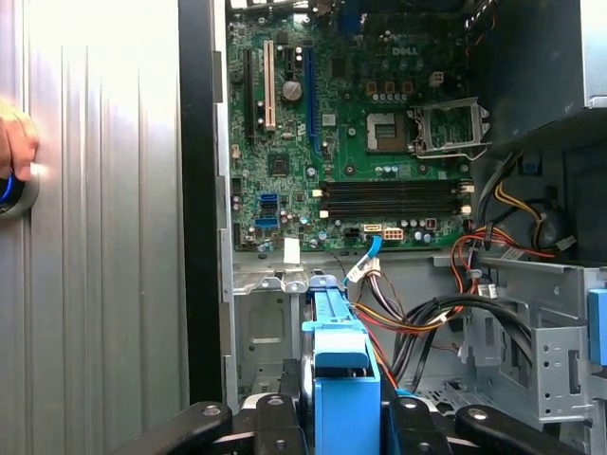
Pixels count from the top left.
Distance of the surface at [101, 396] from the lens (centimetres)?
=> About 38.8 cm.
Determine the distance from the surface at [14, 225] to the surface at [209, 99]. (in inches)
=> About 11.9 in.
